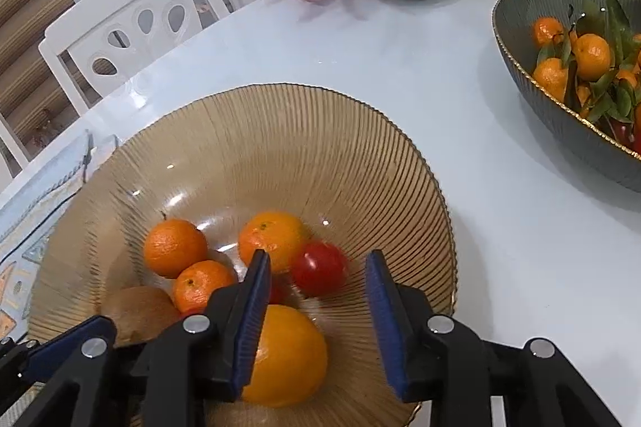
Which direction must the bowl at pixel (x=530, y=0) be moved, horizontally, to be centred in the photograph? left
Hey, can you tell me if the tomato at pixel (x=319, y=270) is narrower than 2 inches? yes
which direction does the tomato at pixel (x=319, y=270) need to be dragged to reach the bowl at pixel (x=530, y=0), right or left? right
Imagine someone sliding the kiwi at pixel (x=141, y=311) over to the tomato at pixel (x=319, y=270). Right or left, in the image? right
